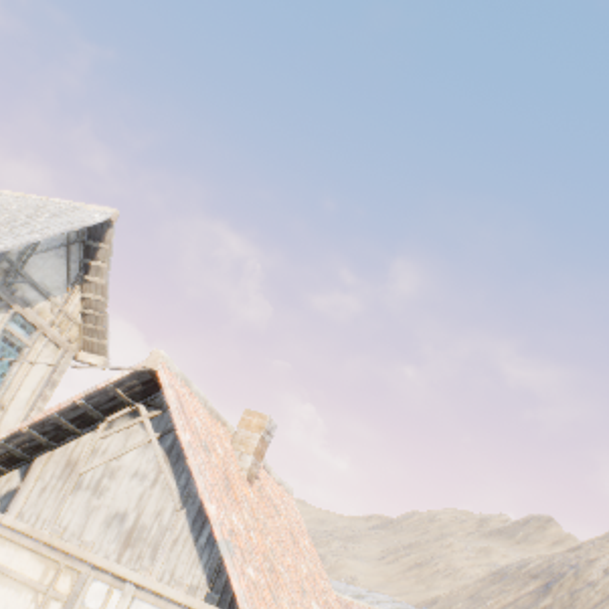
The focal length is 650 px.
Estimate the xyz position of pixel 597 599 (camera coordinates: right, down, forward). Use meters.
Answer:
(26.45, 26.74, 59.09)

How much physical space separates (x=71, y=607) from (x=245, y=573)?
2.77m

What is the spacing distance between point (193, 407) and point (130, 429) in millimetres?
1090

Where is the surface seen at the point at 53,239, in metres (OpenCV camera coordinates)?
(-5.82, -1.49, 14.89)

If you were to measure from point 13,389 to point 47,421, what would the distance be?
5338 millimetres

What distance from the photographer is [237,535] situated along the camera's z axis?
8.86 meters

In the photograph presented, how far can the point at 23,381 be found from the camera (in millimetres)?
14677

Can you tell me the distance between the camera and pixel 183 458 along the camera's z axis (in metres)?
9.76

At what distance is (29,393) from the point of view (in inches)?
590

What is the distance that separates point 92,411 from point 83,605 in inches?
108

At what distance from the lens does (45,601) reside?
9.23 m

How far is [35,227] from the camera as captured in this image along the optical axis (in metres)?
14.0

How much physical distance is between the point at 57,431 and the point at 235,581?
404 cm

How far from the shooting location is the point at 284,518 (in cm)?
1326

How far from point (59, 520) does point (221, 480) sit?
256 centimetres

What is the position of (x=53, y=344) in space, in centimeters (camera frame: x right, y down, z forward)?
(-601, 97, 1539)

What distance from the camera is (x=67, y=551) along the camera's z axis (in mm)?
9415

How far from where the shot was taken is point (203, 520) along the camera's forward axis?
9.16 meters
